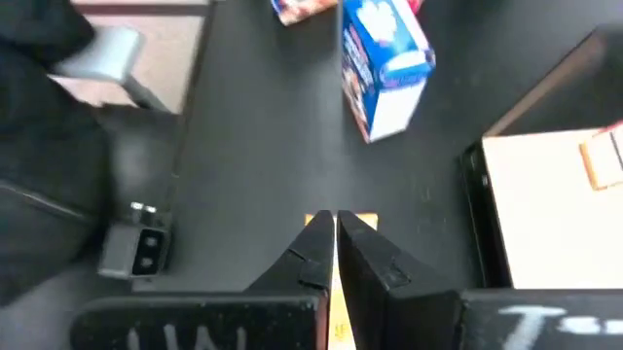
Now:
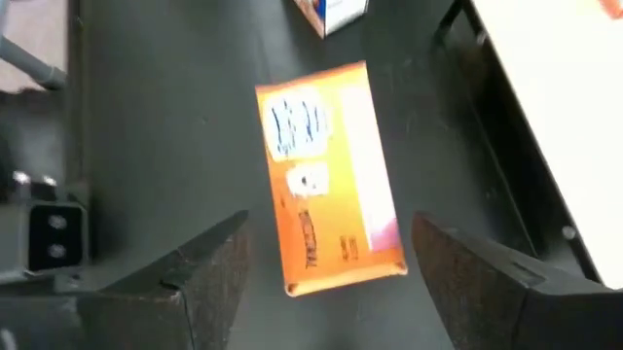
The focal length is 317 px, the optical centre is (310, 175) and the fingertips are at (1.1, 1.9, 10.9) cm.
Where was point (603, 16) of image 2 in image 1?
[587, 187]
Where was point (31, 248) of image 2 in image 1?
[135, 258]
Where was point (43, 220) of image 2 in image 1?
[143, 239]
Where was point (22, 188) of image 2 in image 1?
[136, 214]
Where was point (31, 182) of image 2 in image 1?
[141, 210]
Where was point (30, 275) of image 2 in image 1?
[130, 277]
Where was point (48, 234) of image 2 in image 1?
[143, 250]
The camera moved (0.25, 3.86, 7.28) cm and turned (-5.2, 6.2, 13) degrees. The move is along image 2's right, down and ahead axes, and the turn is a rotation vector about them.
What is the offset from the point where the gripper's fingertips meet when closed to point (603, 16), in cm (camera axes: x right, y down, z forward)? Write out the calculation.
Match in image 1: (587, 187)
Lens distortion: small
With the camera's turn undone = (587, 187) rotated by (5.2, -6.2, -13) degrees = (527, 104)
Parallax in y = 104 − 16 = 88 px
Pixels from centre = 104 − 175 = -71 px
Depth = (focal length × move down − pixels from centre × move ahead) / parallax = (317 × 3.86 − (-71) × 7.28) / 88 = (1223.62 − (-516.88)) / 88 = 1740.5 / 88 = 19.8 cm
Right of the camera ≈ 18.5 cm
Down from the camera ≈ -10.1 cm
Offset = (right, down, depth) − fingertips = (18.5, -10.1, 19.8) − (1.1, 1.9, 10.9) = (17.4, -12.0, 8.9) cm
Would closing now pinch that exact spot? no
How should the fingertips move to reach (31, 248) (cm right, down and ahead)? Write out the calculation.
Match in image 1: (135, 258)
Lens distortion: small
With the camera's turn undone = (135, 258) rotated by (5.2, -6.2, -13) degrees = (114, 275)
Parallax in x = 114 − 31 = 83 px
Pixels from centre = 114 − 310 = -196 px
Depth = (focal length × move right − pixels from centre × move ahead) / parallax = (317 × 0.25 − (-196) × 7.28) / 83 = (79.25 − (-1426.88)) / 83 = 1506.13 / 83 = 18.1 cm
Right of the camera ≈ -16.1 cm
Down from the camera ≈ 4.3 cm
Offset = (right, down, depth) − fingertips = (-16.1, 4.3, 18.1) − (1.1, 1.9, 10.9) = (-17.2, 2.4, 7.2) cm
Would closing now pinch that exact spot? no
